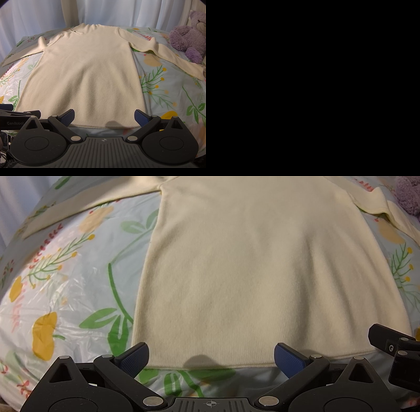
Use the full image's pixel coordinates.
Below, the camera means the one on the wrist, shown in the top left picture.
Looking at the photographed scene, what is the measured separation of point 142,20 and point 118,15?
0.165 meters

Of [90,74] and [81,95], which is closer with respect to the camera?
[81,95]

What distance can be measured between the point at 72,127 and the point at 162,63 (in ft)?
1.116

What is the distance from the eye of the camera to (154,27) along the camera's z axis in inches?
20.23

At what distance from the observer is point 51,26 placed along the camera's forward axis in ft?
1.706

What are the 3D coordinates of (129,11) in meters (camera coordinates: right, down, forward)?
(0.161, -0.489, 0.459)

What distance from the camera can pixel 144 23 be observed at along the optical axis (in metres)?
0.508

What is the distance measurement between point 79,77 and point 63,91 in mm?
62

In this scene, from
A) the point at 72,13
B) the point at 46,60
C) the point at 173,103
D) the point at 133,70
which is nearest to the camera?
the point at 173,103

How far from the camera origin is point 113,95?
0.235 metres

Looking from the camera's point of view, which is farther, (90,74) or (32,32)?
(32,32)

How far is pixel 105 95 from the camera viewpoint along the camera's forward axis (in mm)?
235

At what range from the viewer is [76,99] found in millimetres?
230

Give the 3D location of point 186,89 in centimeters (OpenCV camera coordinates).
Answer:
(26.0, 0.6, 22.4)

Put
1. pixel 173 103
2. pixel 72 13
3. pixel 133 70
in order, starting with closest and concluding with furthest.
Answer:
pixel 173 103, pixel 133 70, pixel 72 13

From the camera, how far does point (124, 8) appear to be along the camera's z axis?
1.470ft

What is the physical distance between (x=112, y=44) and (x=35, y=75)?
0.323 metres

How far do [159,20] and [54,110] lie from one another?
2.485ft

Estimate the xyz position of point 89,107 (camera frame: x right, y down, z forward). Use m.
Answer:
(-0.035, 0.045, 0.214)

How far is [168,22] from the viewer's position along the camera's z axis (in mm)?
460

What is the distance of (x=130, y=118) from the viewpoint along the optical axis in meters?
0.200

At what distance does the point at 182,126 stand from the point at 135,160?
0.059m

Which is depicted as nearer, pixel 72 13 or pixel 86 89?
pixel 86 89
